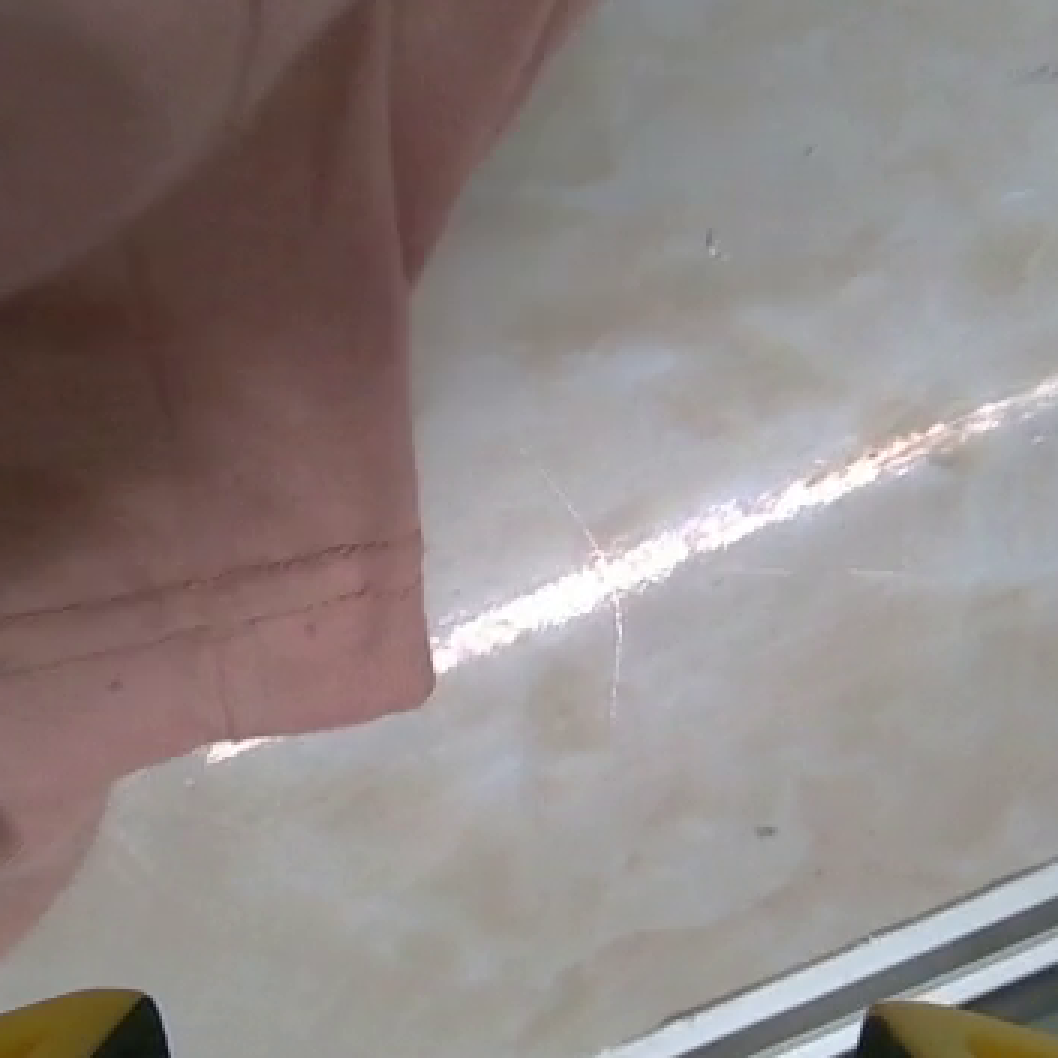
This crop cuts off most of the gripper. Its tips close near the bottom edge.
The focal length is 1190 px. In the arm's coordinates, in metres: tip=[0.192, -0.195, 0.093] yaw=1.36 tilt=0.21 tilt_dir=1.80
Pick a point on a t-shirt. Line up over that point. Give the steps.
T-shirt: pixel (10, 374)
Going straight down, the gripper lands at: (400, 663)
Gap right in the picture ≈ -0.044 m
Gap up in the picture ≈ 0.045 m
Picture right, in the arm's axes = (cos(yaw), sin(yaw)) = (cos(1.36), sin(1.36)) = (0.209, 0.978)
Picture up, in the arm's axes = (-sin(yaw), cos(yaw)) = (-0.978, 0.209)
Move = gap right × picture right + gap up × picture up = -0.044 × (0.209, 0.978) + 0.045 × (-0.978, 0.209) = (-0.053, -0.034) m
New position = tip + move = (0.192, -0.195) + (-0.053, -0.034) = (0.139, -0.229) m
Length of the move = √((-0.053)² + (-0.034)²) = 0.063 m
Lined up before the move (within 0.02 m)? 0.063 ≥ 0.02, so no
